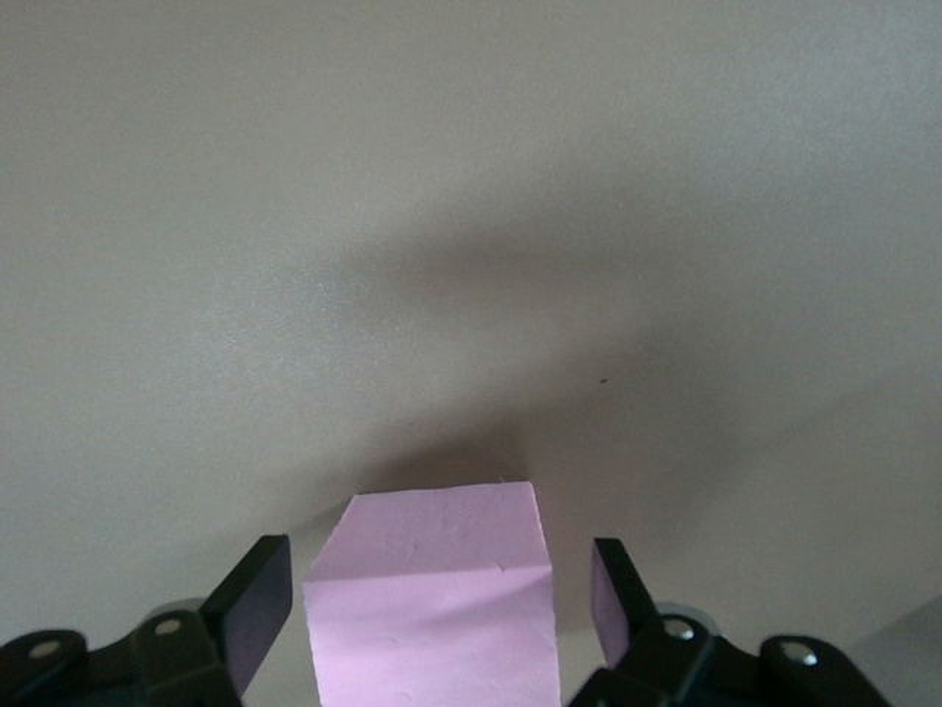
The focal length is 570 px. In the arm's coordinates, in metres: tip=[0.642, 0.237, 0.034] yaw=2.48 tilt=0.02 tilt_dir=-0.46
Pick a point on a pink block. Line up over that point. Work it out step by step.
Pink block: pixel (430, 582)
Going straight down, the gripper lands at: (439, 575)
Error right in the image ≈ 0.000 m
Error up in the image ≈ 0.009 m
Image right, in the arm's axes = (cos(yaw), sin(yaw)) = (cos(2.48), sin(2.48)) = (-0.789, 0.614)
Image up, in the arm's axes = (-sin(yaw), cos(yaw)) = (-0.614, -0.789)
Move = error right * image right + error up * image up = 0.000 * (-0.789, 0.614) + 0.009 * (-0.614, -0.789) = (-0.006, -0.007) m
Goal = tip + move = (0.642, 0.237) + (-0.006, -0.007) = (0.636, 0.230) m
Length of the move = sqrt((-0.006)^2 + (-0.007)^2) = 0.009 m
Lined up before the move (within 0.02 m)? 0.009 < 0.02, so yes
